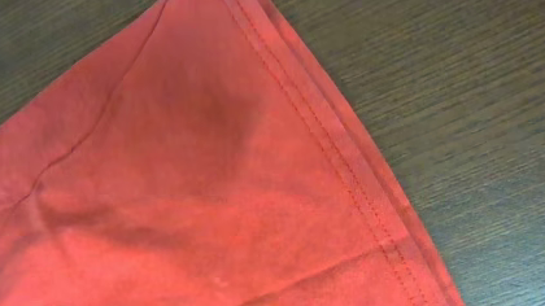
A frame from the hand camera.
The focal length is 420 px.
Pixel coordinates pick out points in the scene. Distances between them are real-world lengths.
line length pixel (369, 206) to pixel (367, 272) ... 3 cm
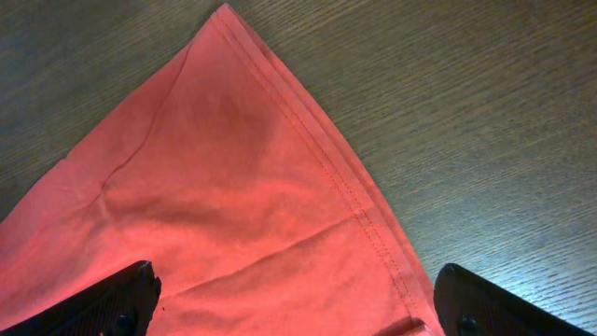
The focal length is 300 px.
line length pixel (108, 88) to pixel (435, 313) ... 27 cm
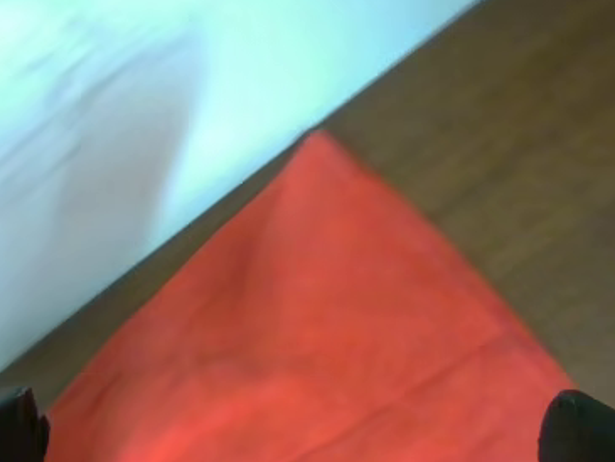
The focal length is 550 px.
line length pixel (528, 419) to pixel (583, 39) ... 21 cm
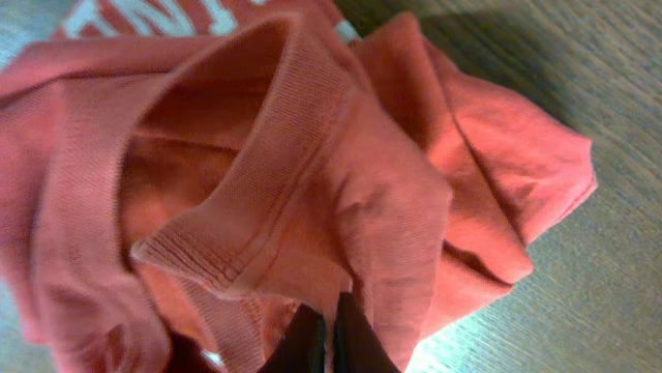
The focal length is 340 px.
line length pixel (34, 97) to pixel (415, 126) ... 13 cm
